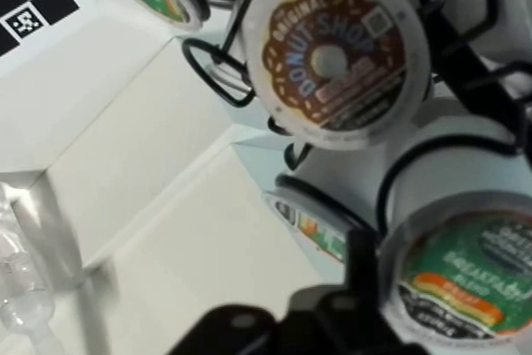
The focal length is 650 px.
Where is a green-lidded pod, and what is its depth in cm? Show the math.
Position in the image: (486, 270)
Edges: (483, 148), (483, 346)
Size in the image = 346 - 148 = 198 px
True size ≈ 4.7 cm
Distance from the camera = focal length · true size / size in the image = 650 · 4.7 / 198 = 15.4 cm
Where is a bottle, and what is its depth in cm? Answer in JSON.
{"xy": [1, 270], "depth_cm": 55.4}
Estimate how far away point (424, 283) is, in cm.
14.4
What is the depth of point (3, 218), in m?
0.571
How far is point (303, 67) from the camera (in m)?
0.171
